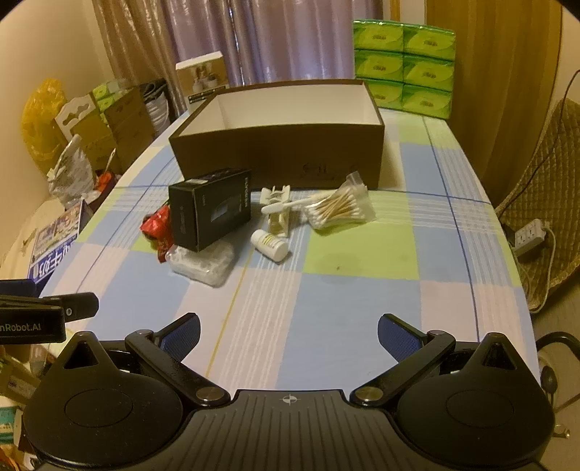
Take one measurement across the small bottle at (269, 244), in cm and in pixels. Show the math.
Real span: about 5.3 cm
Edge pixels: (252, 233), (286, 255)
Span in the image = sqrt((286 - 252)^2 + (255 - 233)^2) = 40 px
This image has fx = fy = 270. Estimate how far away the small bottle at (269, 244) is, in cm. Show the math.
Depth = focal length * real span / span in the image = 270 * 5.3 / 40 = 35.8 cm
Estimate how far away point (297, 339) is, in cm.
28.6
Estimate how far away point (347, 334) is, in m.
0.282
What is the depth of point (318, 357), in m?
0.270
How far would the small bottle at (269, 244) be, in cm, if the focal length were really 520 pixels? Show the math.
Depth = focal length * real span / span in the image = 520 * 5.3 / 40 = 68.9 cm
